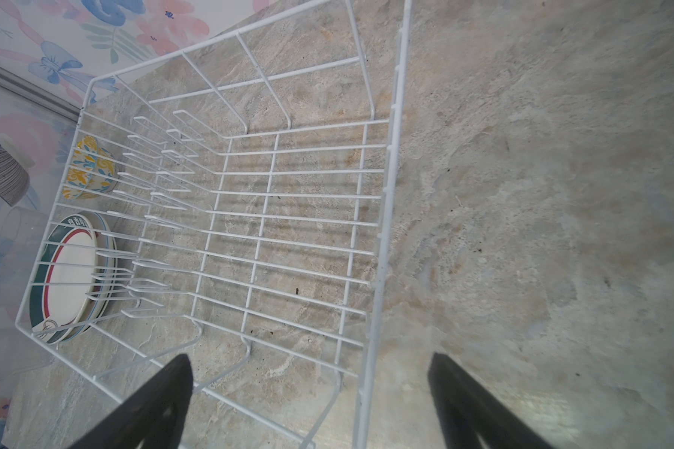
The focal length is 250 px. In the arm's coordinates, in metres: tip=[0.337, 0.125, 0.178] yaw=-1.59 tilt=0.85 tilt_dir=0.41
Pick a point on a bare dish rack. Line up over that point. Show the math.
Bare dish rack: pixel (249, 217)
Spot straight below the gripper: (383, 329)
Gap right in the image ≈ -0.164 m
Gap up in the image ≈ 0.126 m
Image right, in the arm's axes = (cos(yaw), sin(yaw)) = (cos(-1.59), sin(-1.59)) = (-0.019, -1.000)
Image up, in the arm's axes = (-sin(yaw), cos(yaw)) = (1.000, -0.019)
Move = gap right × image right + gap up × image up = -0.164 × (-0.019, -1.000) + 0.126 × (1.000, -0.019) = (0.129, 0.162) m
New position = tip + move = (0.337, 0.125) + (0.129, 0.162) = (0.466, 0.287) m
Distance to move = √(0.129² + 0.162²) = 0.207 m
Lined up before the move (within 0.02 m)? 0.207 ≥ 0.02, so no
